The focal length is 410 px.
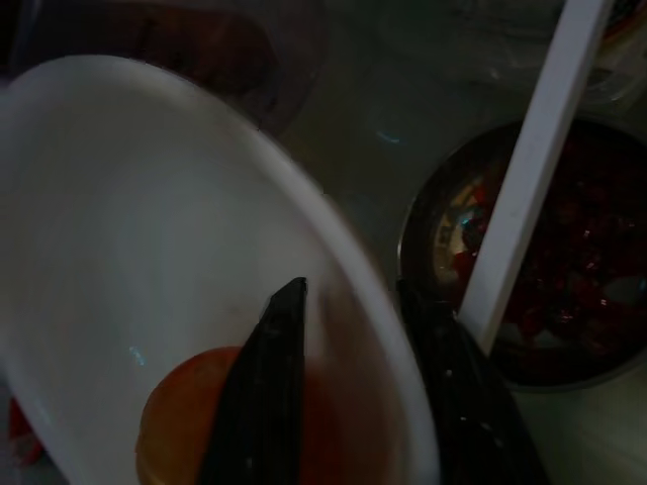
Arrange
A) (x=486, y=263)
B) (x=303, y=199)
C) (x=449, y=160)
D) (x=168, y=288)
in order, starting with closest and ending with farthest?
(x=303, y=199) → (x=486, y=263) → (x=168, y=288) → (x=449, y=160)

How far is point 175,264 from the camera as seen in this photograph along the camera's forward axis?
0.519 feet

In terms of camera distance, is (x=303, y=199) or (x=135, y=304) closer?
(x=303, y=199)

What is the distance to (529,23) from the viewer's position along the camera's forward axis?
245mm

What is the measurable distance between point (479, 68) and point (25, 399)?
0.32m

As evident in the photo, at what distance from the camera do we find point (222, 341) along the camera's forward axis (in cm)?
15.3

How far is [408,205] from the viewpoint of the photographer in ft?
1.03

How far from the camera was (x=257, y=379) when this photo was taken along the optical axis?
0.237 feet

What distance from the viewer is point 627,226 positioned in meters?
0.23

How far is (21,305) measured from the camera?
0.16 meters

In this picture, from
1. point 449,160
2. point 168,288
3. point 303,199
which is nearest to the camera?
point 303,199

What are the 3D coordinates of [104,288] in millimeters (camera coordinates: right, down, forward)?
(-95, 20, 173)

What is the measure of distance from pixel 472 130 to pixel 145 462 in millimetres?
281

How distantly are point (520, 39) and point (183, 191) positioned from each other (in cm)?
23.5

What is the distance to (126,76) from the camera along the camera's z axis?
0.09 metres

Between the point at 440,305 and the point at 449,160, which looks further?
the point at 449,160

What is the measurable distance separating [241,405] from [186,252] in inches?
3.76

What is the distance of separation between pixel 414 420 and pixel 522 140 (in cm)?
8.6

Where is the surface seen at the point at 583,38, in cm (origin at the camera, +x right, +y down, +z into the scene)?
(7.0, -5.6, 10.9)

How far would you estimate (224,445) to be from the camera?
6.4 cm

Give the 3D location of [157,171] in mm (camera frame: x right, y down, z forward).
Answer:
(-55, -24, 132)

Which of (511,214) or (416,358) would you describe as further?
(511,214)

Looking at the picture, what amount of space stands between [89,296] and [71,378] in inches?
1.45
